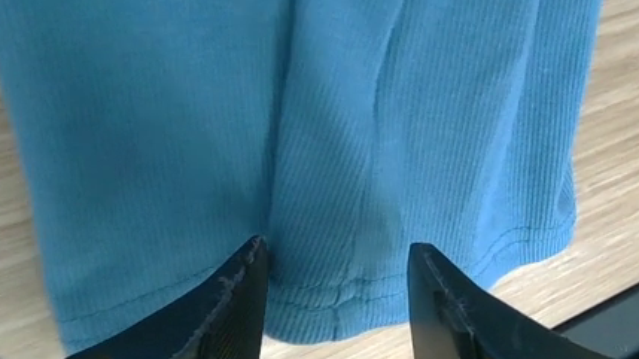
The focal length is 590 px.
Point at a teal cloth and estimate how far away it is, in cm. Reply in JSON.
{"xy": [309, 36], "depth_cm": 14.3}
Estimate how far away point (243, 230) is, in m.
0.160
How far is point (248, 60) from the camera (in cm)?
14.2
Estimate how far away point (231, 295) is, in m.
0.104
